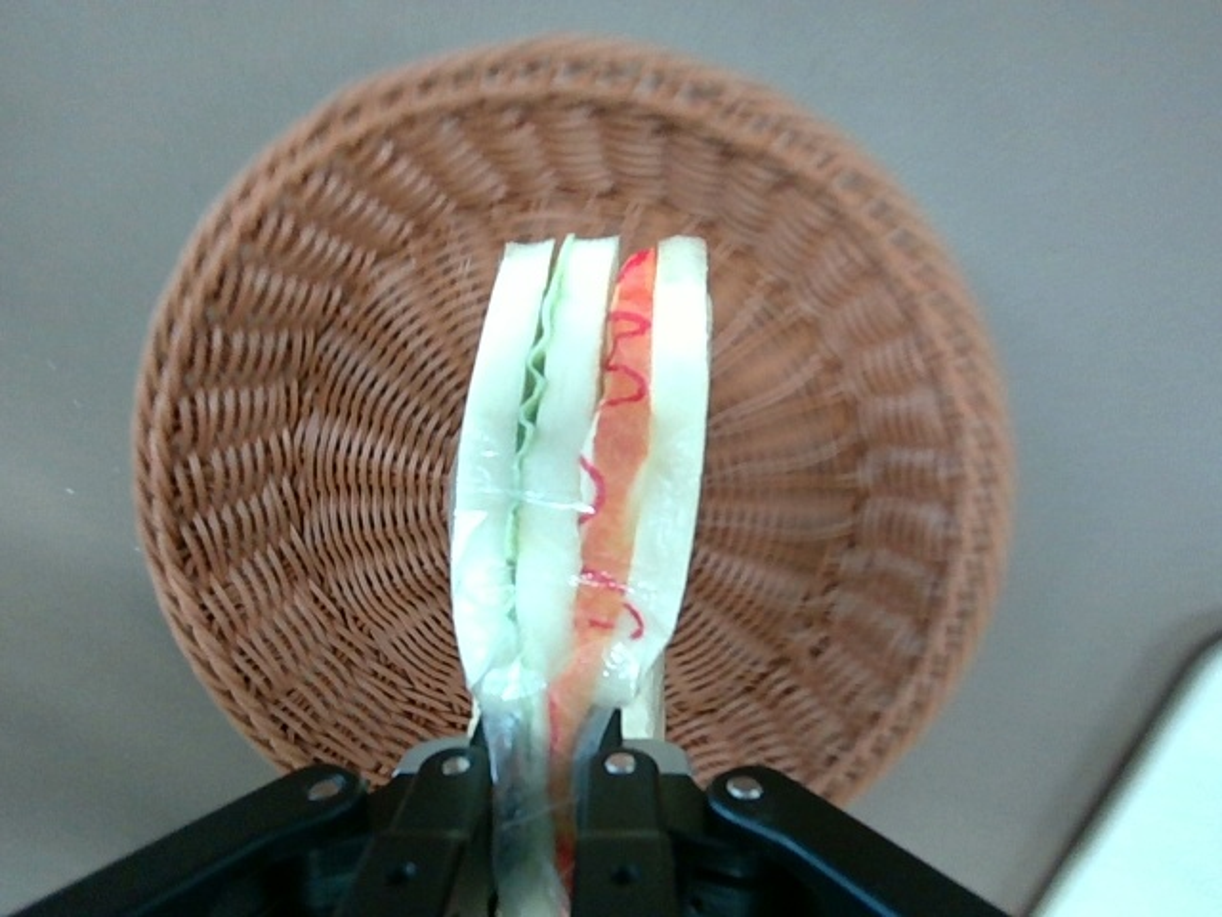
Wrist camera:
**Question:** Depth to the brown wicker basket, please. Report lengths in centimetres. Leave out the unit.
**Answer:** 27.8

